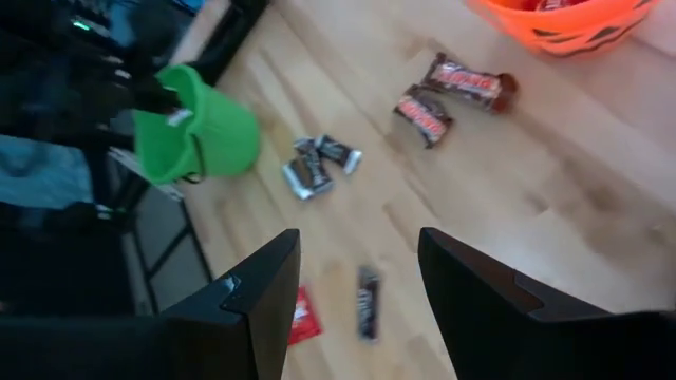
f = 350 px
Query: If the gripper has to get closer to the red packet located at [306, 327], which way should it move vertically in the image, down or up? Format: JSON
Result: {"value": "down"}
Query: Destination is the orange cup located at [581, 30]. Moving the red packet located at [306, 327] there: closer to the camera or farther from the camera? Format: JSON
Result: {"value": "closer"}
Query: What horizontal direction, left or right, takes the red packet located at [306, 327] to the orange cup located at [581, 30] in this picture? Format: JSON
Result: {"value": "right"}
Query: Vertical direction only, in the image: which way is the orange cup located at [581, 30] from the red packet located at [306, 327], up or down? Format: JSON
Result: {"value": "up"}
